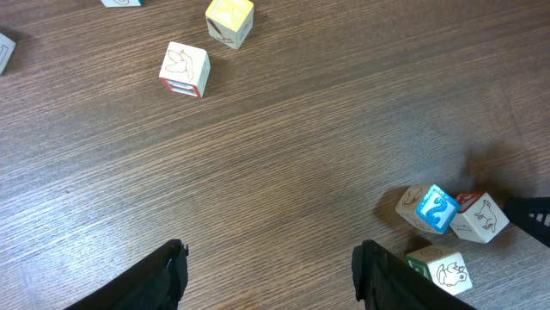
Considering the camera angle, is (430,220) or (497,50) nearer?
(430,220)

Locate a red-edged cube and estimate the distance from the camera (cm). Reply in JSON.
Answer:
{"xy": [184, 70], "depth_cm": 21.2}

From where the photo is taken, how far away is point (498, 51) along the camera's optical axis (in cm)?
28.1

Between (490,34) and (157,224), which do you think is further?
(490,34)

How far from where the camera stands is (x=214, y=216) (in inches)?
9.00

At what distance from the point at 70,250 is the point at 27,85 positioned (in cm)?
13.9

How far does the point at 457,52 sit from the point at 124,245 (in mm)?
352

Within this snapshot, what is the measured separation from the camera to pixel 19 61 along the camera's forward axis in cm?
22.9

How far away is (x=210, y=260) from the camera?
223 millimetres

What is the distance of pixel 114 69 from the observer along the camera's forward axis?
237 millimetres

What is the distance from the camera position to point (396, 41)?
0.885ft

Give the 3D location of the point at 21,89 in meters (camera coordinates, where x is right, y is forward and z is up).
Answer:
(-0.208, 0.226, 0.054)

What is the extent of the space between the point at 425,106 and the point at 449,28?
0.09 meters

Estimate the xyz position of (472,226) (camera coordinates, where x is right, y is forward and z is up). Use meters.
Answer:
(0.158, 0.221, -0.057)

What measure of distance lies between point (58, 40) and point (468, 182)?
38.6cm

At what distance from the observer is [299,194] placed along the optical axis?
0.24 metres

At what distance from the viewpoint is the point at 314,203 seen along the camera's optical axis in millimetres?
239

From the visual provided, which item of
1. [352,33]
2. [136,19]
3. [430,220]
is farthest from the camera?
[352,33]

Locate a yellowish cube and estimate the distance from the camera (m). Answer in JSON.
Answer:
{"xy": [229, 20], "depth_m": 0.222}

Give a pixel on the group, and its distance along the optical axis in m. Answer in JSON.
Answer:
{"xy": [436, 209], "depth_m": 0.218}
